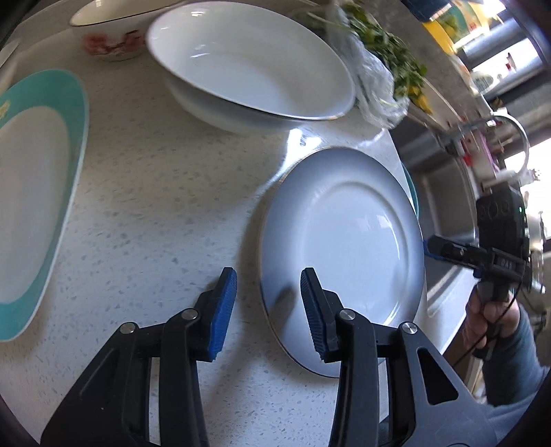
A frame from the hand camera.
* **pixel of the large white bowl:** (248, 62)
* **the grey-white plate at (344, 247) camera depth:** 16.6 cm.
